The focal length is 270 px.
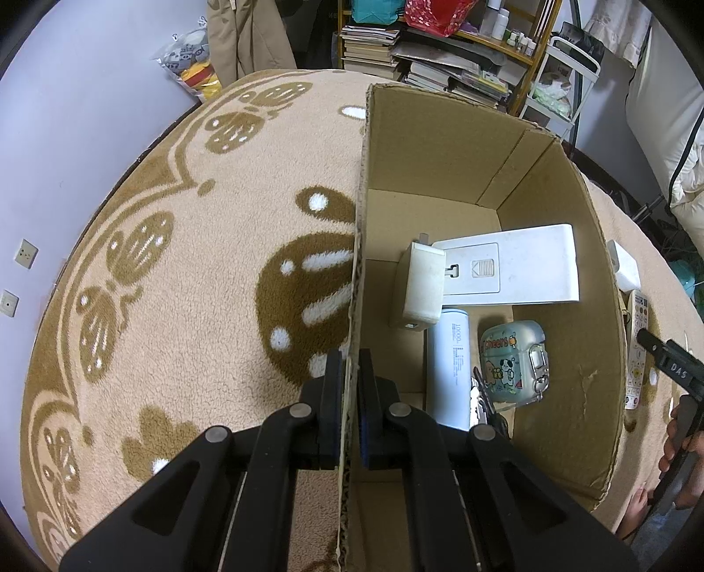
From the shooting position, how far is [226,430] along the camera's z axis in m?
0.07

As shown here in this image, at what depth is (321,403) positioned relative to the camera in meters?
0.08

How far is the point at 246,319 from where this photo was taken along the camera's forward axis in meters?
0.19

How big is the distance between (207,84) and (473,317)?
113.1cm

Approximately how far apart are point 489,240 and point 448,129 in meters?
0.08

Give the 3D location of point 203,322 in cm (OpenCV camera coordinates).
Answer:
(-11.4, 2.7, 19.2)

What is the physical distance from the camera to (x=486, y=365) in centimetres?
17.1

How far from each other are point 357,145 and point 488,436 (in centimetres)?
27.6

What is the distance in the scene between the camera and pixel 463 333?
0.16m

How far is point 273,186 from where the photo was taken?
0.24 meters

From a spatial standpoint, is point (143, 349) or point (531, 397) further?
point (143, 349)

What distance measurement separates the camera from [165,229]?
0.23 metres

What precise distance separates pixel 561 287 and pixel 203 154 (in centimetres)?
37.6

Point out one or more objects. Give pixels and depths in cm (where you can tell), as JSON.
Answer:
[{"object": "power bank", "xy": [448, 365], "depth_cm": 15.7}, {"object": "small decorated case", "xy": [513, 356], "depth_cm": 14.6}, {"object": "cardboard box", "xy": [594, 330]}]

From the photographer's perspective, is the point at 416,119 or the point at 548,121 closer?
the point at 416,119

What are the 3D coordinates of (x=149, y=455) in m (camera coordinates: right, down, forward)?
(-0.168, 0.142, 0.150)

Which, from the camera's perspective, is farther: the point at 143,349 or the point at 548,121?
the point at 548,121

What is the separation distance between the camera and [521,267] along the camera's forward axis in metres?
0.15
